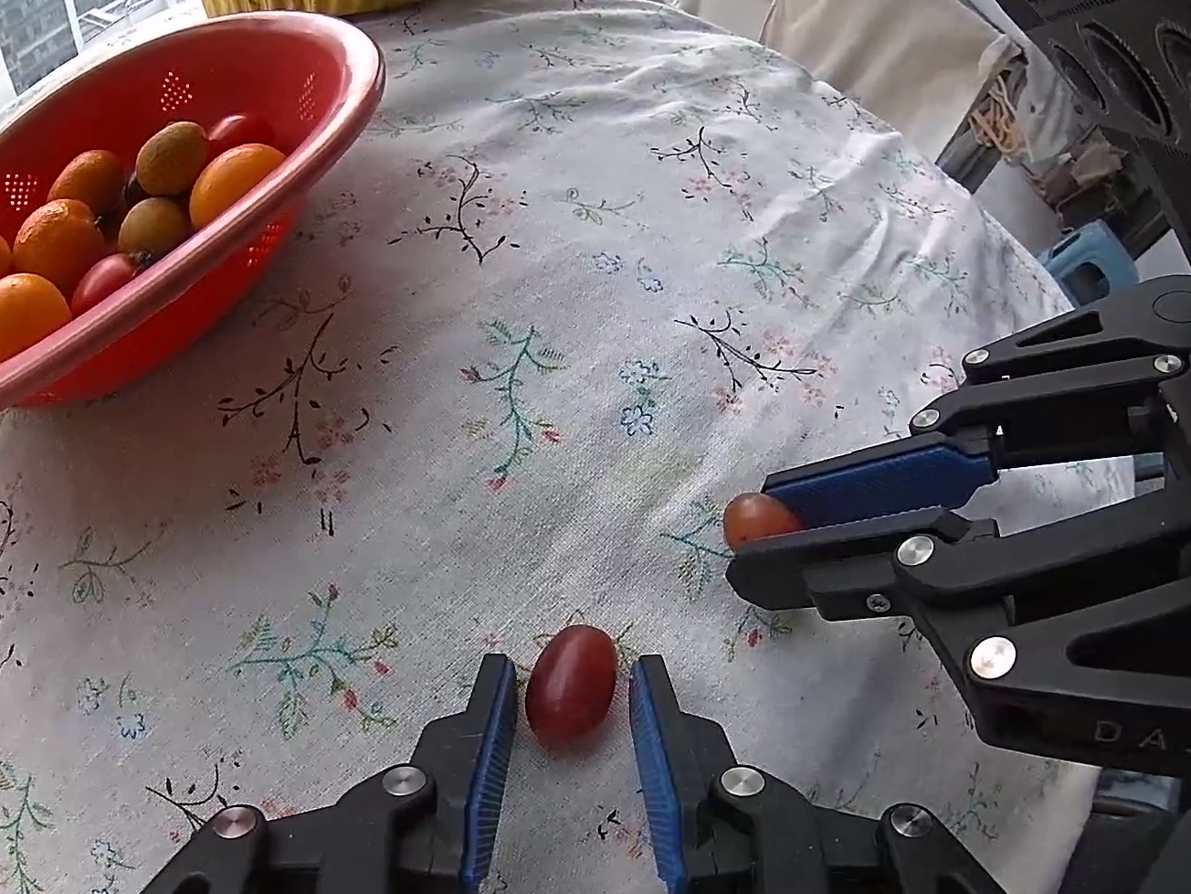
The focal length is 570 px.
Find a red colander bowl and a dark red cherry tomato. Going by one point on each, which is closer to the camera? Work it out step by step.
Red colander bowl: at (301, 91), depth: about 14.0 cm
Dark red cherry tomato: at (570, 686), depth: about 11.7 cm
Compare the depths: 11.7 < 14.0
Answer: dark red cherry tomato
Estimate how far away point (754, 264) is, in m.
0.189
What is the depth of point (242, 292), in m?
0.130
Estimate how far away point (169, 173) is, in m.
0.120
